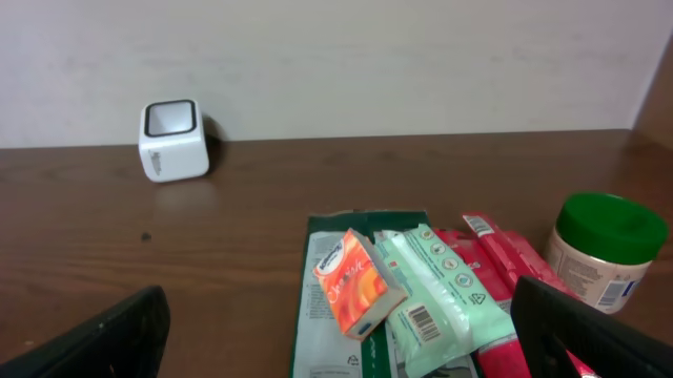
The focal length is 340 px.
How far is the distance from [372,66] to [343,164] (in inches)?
6.59

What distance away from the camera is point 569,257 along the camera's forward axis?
0.883 feet

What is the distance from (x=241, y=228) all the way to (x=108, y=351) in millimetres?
332

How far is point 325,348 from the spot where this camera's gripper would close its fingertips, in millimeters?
176

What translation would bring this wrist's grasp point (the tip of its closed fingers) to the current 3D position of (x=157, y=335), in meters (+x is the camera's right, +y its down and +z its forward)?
(-0.045, 0.003, -0.007)

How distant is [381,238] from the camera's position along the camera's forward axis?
0.35 metres

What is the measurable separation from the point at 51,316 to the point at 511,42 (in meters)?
0.67

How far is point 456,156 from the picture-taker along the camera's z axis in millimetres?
536

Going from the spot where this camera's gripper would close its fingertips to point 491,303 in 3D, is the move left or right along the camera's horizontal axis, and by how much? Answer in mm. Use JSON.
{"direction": "right", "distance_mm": 115}

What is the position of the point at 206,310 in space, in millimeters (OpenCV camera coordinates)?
(-111, 108, 298)

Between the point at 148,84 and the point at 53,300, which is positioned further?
the point at 148,84

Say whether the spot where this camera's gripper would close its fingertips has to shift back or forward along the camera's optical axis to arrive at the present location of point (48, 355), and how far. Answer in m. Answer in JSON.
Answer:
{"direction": "back", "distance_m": 0.033}

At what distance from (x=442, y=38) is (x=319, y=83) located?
0.670 ft

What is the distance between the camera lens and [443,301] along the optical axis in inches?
9.84

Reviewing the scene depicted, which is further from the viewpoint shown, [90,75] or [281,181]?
[90,75]

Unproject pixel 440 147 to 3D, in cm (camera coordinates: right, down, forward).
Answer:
(17.6, -6.6, 56.4)

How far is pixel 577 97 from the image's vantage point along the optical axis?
580 millimetres

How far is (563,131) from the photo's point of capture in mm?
608

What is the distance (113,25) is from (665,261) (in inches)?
29.64

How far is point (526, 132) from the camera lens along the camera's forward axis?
0.61 m

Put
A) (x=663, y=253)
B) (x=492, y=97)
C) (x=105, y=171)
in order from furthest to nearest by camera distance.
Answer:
(x=492, y=97)
(x=105, y=171)
(x=663, y=253)

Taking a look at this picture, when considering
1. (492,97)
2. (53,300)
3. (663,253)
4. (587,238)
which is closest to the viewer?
(587,238)

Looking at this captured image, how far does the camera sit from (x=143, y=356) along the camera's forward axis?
0.274ft

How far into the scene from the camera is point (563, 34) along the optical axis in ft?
1.73

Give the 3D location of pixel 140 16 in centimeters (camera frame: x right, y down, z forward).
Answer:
(-28.9, -25.7, 50.6)

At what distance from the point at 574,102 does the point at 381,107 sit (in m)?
0.34

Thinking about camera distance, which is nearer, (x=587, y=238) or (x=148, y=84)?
(x=587, y=238)
